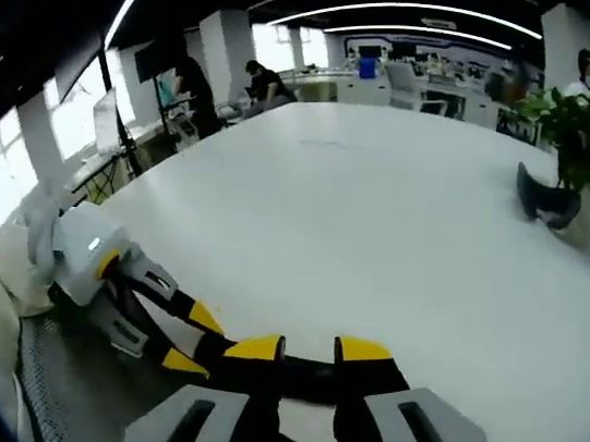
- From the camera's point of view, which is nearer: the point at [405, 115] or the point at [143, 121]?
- The point at [405, 115]
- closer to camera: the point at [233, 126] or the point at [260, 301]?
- The point at [260, 301]
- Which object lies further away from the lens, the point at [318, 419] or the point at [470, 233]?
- The point at [470, 233]
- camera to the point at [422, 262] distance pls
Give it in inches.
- About 10.1 inches
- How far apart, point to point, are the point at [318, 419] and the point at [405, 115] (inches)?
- About 40.0 inches
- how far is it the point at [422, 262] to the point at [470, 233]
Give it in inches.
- About 4.5 inches
